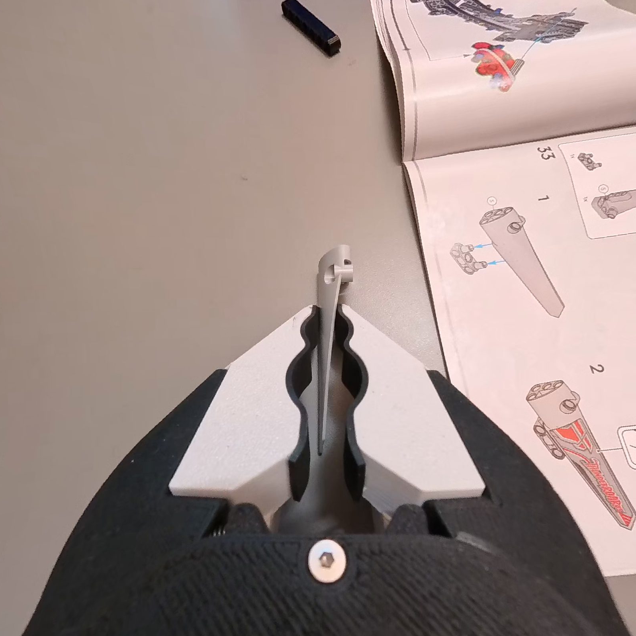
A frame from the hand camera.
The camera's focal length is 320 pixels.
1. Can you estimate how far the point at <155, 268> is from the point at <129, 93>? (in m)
0.132 m
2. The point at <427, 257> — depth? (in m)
0.157 m
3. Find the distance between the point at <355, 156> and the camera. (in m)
0.185 m
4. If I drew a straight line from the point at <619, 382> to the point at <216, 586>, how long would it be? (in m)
0.165 m
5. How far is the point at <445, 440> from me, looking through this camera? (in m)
0.071 m
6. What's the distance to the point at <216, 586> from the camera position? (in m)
0.045 m
